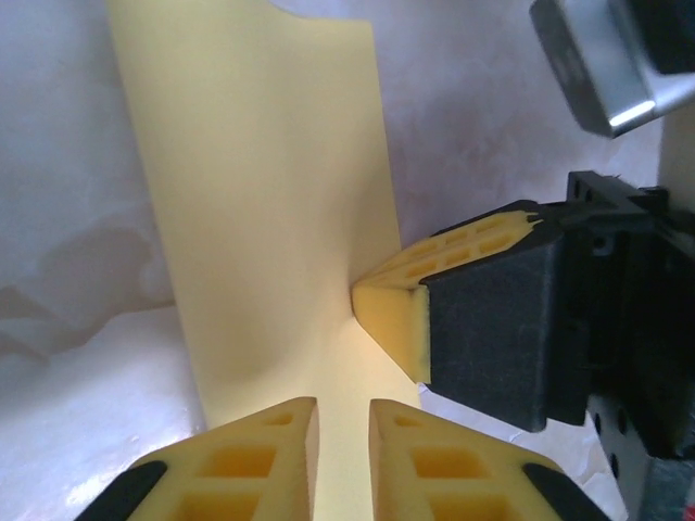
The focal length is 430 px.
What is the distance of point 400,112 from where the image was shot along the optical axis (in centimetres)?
15.9

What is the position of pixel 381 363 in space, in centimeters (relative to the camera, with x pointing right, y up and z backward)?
(1.6, -3.8, -16.6)

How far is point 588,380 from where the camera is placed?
11.8 cm

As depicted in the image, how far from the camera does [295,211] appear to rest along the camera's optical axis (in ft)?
0.46

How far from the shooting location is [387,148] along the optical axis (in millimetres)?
157

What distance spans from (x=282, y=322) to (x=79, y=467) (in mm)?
68

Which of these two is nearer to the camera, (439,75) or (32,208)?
(32,208)

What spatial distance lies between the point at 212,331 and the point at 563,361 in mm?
101

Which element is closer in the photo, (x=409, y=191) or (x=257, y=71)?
(x=257, y=71)

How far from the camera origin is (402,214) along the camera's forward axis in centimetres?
16.5

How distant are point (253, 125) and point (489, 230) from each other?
8.0cm

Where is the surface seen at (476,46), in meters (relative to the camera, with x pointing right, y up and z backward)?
(0.057, 0.092, -0.178)

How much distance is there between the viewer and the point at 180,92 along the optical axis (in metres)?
0.12

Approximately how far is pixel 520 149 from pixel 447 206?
0.181 feet

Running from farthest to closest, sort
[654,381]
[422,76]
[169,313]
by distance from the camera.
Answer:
[422,76] > [169,313] > [654,381]

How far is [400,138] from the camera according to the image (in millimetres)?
160

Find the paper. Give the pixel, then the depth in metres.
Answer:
[262, 185], 0.133 metres

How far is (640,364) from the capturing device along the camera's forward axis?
10.7 cm
